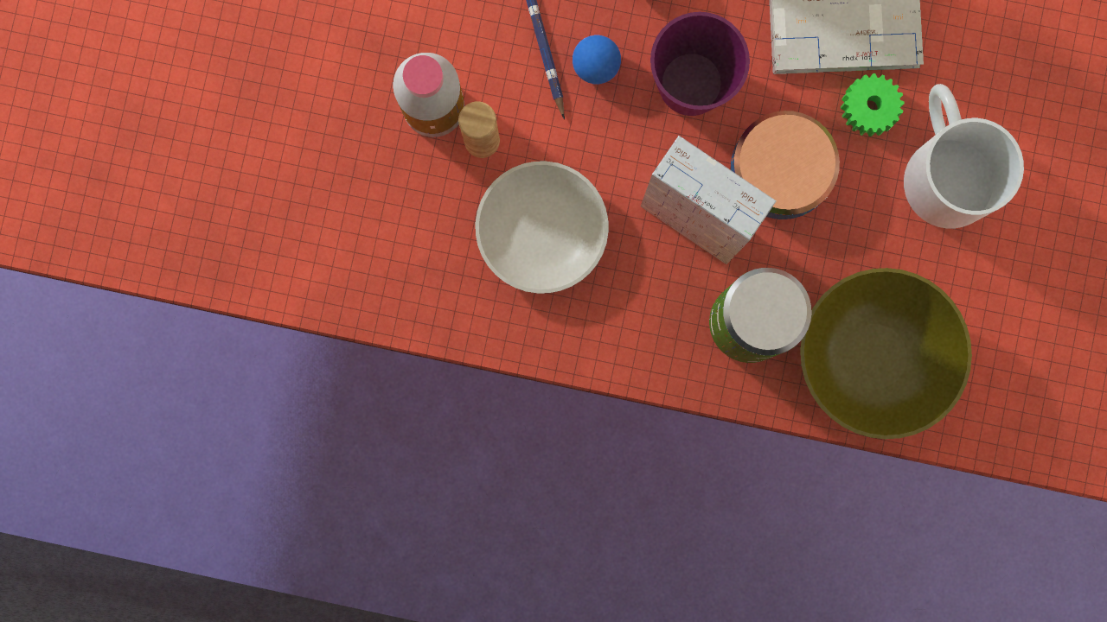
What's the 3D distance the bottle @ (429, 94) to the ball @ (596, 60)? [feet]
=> Approx. 0.5 feet
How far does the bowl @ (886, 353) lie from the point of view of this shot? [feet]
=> Approx. 4.5 feet
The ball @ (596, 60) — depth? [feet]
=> Approx. 4.4 feet
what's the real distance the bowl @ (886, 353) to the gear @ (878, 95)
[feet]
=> Approx. 0.7 feet
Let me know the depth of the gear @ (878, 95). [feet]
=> Approx. 4.5 feet
